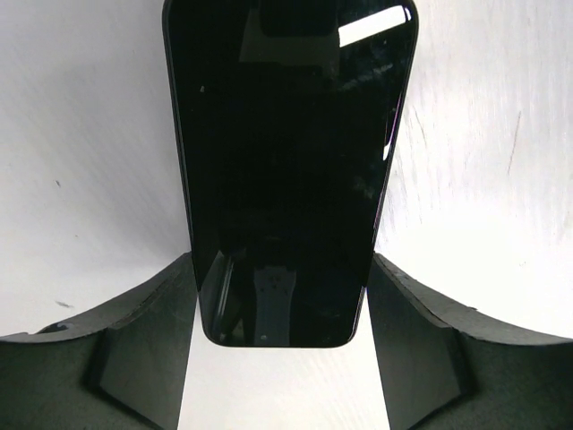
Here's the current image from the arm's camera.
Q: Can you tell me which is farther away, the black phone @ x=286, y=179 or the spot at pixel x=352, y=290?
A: the spot at pixel x=352, y=290
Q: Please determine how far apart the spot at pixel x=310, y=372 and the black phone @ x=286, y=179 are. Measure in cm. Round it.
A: 13 cm
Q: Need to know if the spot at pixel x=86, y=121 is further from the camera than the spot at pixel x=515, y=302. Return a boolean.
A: false
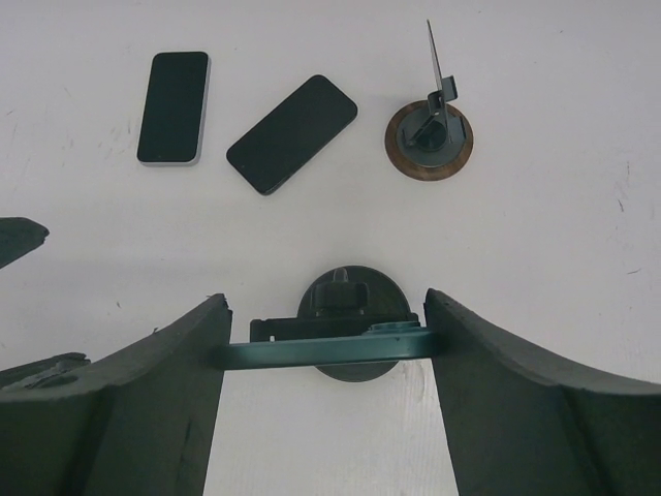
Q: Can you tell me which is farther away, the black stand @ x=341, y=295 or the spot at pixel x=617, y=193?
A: the spot at pixel x=617, y=193
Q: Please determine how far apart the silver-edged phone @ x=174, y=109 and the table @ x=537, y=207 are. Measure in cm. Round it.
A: 41 cm
